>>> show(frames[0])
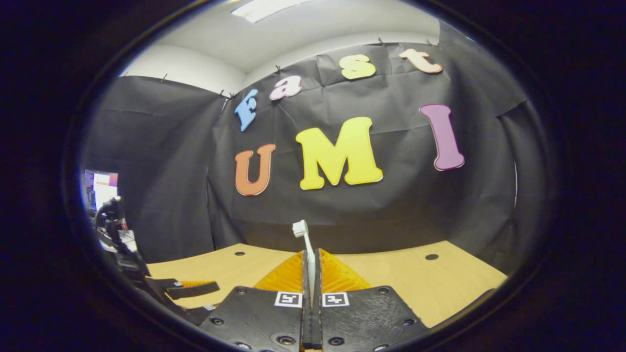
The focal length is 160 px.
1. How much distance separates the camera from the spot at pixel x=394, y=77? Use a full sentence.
The depth of the spot at pixel x=394, y=77 is 53.5 cm.
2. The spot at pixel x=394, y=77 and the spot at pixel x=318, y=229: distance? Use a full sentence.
As the crow flies, the spot at pixel x=394, y=77 to the spot at pixel x=318, y=229 is 93.1 cm.
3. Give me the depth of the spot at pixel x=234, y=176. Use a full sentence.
The estimated depth of the spot at pixel x=234, y=176 from the camera is 93.2 cm.
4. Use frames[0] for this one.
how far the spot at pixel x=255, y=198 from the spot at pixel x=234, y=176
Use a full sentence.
The spot at pixel x=234, y=176 lies at a distance from the spot at pixel x=255, y=198 of about 25.9 cm.
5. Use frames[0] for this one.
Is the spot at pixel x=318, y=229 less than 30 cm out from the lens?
No
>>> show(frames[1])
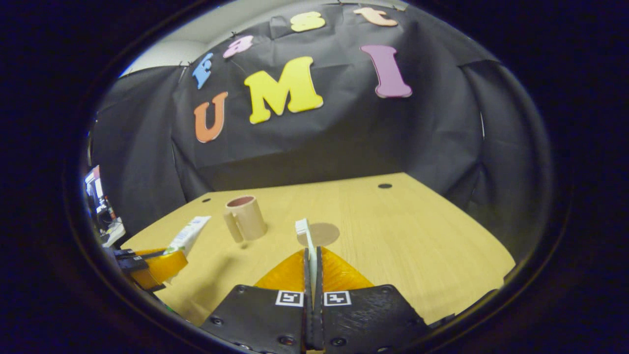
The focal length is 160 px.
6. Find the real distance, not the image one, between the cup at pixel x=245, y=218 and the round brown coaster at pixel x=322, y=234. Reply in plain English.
Straight-line distance, the cup at pixel x=245, y=218 to the round brown coaster at pixel x=322, y=234: 17.5 cm.
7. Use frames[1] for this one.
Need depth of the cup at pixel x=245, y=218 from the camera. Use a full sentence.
The z-distance from the camera to the cup at pixel x=245, y=218 is 31.4 cm.
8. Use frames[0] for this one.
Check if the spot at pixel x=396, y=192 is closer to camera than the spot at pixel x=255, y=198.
Yes
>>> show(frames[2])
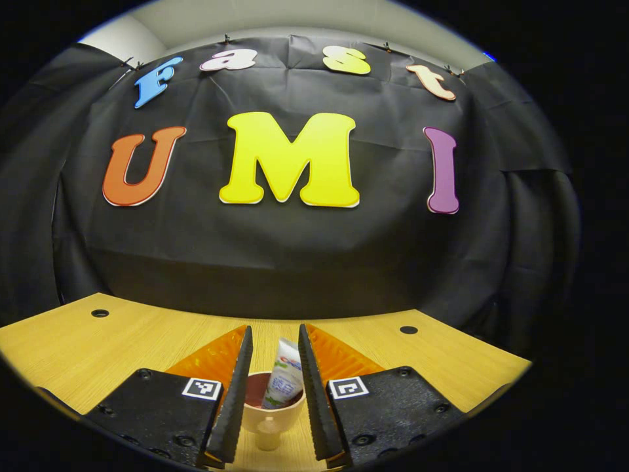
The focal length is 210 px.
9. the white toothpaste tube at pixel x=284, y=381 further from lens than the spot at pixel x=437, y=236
No
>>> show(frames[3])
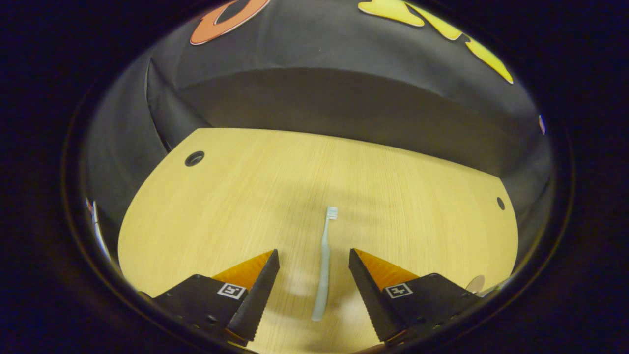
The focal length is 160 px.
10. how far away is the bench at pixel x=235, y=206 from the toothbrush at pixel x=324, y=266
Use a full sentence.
The actual distance between the toothbrush at pixel x=324, y=266 and the bench at pixel x=235, y=206 is close to 16.3 cm.
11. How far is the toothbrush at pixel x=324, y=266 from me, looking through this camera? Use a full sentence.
The range from the camera to the toothbrush at pixel x=324, y=266 is 16.0 cm.
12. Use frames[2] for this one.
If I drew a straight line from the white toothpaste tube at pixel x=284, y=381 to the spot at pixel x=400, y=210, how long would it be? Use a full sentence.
The 3D distance between the white toothpaste tube at pixel x=284, y=381 and the spot at pixel x=400, y=210 comes to 49.1 cm.
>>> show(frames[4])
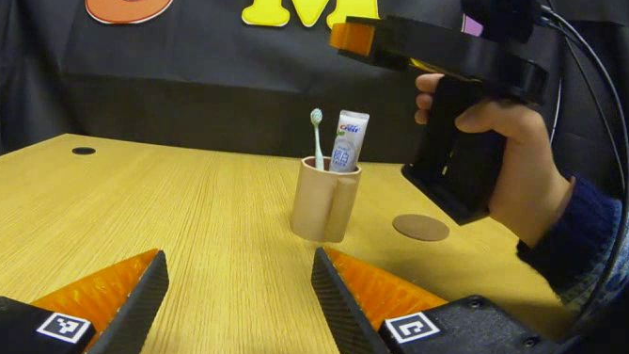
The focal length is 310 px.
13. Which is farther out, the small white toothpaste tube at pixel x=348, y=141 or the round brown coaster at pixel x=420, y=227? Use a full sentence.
Comparing how far the small white toothpaste tube at pixel x=348, y=141 and the round brown coaster at pixel x=420, y=227 are from the camera, the farther is the round brown coaster.
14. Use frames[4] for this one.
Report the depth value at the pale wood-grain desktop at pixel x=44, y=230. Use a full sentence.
The pale wood-grain desktop at pixel x=44, y=230 appears at a camera distance of 21.8 cm.
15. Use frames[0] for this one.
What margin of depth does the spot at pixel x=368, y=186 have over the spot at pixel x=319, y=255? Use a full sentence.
Taking the spot at pixel x=319, y=255 as the reference, the spot at pixel x=368, y=186 is farther away by 46.9 cm.
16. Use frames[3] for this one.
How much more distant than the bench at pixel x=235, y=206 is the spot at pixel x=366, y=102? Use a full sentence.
Behind the bench at pixel x=235, y=206, at a greater camera distance, sits the spot at pixel x=366, y=102, by 4.9 cm.
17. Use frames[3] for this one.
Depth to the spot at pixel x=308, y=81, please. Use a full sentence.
The depth of the spot at pixel x=308, y=81 is 25.2 cm.
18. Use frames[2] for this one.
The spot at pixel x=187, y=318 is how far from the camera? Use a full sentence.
The spot at pixel x=187, y=318 appears at a camera distance of 42.5 cm.
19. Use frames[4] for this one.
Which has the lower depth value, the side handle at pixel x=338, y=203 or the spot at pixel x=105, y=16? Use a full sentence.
Of the side handle at pixel x=338, y=203 and the spot at pixel x=105, y=16, the one in front from the camera's view is the side handle at pixel x=338, y=203.
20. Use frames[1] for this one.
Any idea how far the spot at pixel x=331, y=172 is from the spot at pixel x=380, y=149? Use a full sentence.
A straight line from the spot at pixel x=331, y=172 to the spot at pixel x=380, y=149 would be 24.2 cm long.
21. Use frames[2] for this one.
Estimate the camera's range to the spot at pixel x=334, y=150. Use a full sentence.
From where the picture was taken, the spot at pixel x=334, y=150 is about 49.5 cm away.
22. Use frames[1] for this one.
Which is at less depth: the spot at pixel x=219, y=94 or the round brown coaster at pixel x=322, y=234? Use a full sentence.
Measured from the camera, the closer of the spot at pixel x=219, y=94 and the round brown coaster at pixel x=322, y=234 is the round brown coaster at pixel x=322, y=234.
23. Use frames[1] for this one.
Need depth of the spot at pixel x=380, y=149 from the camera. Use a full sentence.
The distance from the camera to the spot at pixel x=380, y=149 comes out to 60.8 cm.
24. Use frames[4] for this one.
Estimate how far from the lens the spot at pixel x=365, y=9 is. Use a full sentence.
The camera sees the spot at pixel x=365, y=9 at a depth of 60.5 cm.
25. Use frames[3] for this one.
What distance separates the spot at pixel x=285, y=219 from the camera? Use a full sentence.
In camera coordinates, the spot at pixel x=285, y=219 has a depth of 20.8 cm.
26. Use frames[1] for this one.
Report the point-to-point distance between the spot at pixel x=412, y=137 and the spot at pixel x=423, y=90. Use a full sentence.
The actual distance between the spot at pixel x=412, y=137 and the spot at pixel x=423, y=90 is close to 24.0 cm.
